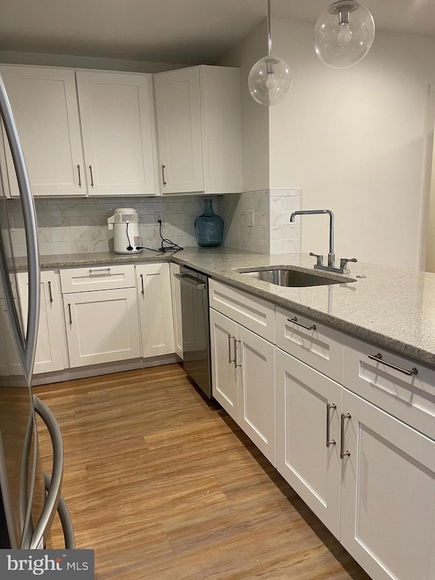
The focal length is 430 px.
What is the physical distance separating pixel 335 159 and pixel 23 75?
88.9 inches

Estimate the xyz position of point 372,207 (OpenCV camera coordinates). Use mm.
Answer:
(1166, -623, 3199)

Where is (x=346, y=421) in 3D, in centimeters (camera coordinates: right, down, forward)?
(40, 41, 134)

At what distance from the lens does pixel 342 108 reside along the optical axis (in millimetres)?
2992

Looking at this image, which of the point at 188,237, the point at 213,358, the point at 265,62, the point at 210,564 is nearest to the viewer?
the point at 210,564

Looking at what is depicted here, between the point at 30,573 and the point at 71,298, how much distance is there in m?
2.59

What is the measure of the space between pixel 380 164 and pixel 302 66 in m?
0.91

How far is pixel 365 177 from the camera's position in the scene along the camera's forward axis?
314 centimetres

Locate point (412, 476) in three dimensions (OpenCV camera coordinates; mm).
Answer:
(496, 475, 1086)

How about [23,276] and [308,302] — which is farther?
[23,276]

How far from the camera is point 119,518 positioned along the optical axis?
1.78m

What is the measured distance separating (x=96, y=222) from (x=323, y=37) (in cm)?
252

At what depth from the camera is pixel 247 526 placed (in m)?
1.70

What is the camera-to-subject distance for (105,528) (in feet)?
5.66

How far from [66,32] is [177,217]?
62.0 inches

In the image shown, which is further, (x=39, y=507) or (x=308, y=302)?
(x=308, y=302)

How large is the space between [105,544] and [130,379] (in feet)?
5.28

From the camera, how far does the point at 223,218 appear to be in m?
3.75

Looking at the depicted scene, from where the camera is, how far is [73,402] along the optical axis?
286cm

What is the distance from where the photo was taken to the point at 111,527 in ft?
5.67

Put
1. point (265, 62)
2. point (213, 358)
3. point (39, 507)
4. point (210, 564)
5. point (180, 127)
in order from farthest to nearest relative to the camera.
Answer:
point (180, 127)
point (213, 358)
point (265, 62)
point (210, 564)
point (39, 507)

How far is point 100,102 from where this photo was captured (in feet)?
10.4

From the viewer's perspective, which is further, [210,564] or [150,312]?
[150,312]
